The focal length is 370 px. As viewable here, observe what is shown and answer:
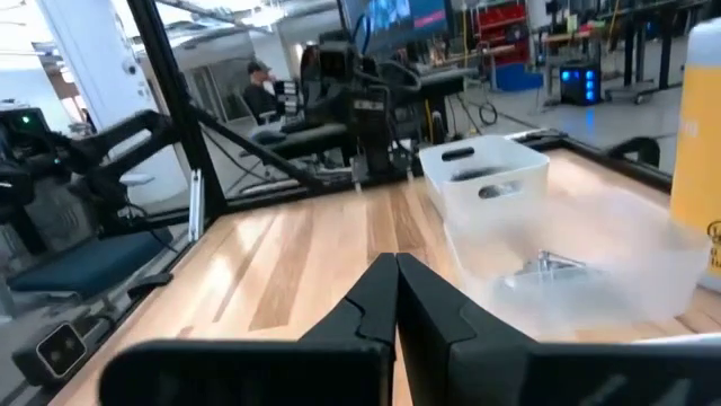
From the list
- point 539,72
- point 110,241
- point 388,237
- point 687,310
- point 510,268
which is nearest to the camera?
point 687,310

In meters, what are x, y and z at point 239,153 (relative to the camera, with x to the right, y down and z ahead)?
(-0.249, -0.106, 0.751)

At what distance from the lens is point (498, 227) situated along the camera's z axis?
0.470 meters

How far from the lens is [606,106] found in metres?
4.239

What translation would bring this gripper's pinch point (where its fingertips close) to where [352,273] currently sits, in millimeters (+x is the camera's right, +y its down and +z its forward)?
(-20, 68, 352)

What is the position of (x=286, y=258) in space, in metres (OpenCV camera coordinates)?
(-0.108, 0.079, 0.536)

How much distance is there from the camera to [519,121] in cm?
444.7

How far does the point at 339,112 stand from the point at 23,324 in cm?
193.1

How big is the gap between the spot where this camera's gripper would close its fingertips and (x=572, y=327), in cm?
25.9

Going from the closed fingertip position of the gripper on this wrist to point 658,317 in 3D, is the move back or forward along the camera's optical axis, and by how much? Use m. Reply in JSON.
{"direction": "forward", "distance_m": 0.181}

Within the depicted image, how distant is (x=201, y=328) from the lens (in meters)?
0.420

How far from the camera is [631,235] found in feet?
1.270

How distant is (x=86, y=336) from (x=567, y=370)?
1.712 feet

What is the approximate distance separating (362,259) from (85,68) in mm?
4613

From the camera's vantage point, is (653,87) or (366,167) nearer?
(366,167)

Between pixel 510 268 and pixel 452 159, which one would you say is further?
pixel 452 159

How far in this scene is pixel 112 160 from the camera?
0.791 meters

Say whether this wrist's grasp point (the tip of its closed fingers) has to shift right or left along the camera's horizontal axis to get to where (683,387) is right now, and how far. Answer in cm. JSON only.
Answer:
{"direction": "right", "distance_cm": 2.0}

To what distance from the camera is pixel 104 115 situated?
154.74 inches

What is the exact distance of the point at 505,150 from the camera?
1.872 feet

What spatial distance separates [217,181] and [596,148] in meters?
0.740

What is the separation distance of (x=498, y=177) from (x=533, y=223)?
8.8 centimetres

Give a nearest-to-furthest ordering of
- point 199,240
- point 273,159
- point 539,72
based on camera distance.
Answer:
point 199,240
point 273,159
point 539,72

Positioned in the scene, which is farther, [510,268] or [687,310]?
[510,268]

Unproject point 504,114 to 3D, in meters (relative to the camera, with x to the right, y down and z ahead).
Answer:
(1.944, -1.223, 4.883)

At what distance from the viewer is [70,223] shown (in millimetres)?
1879

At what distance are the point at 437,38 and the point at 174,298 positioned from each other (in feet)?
3.070
